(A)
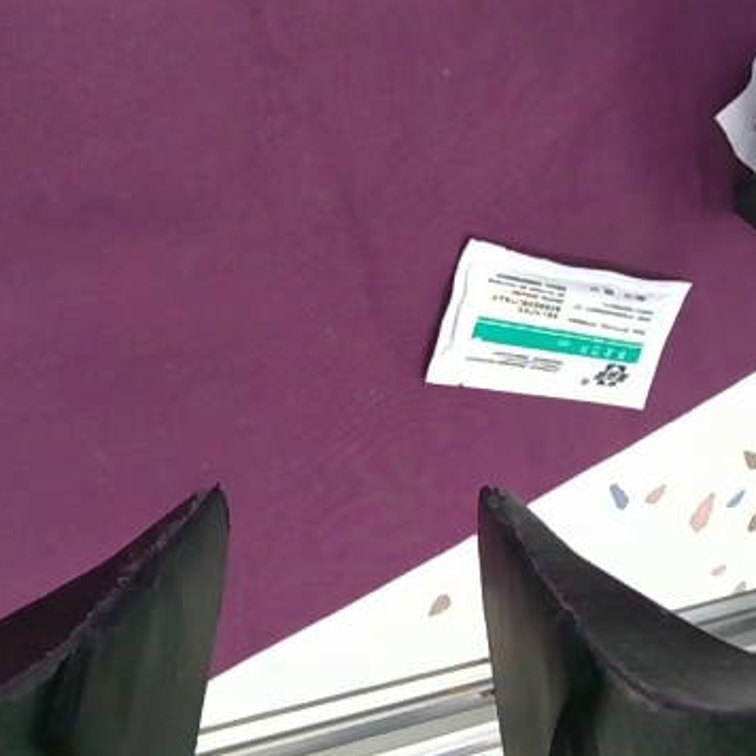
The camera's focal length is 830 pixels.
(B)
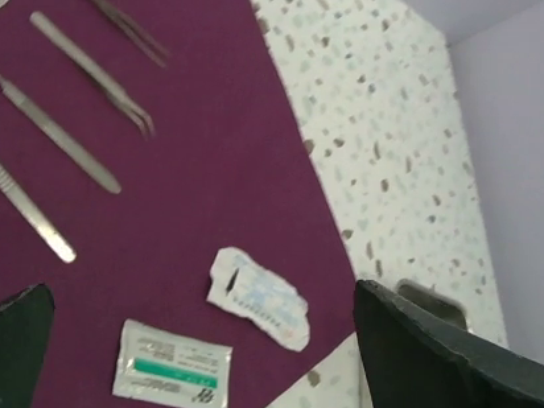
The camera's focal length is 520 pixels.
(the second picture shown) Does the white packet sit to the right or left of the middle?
left
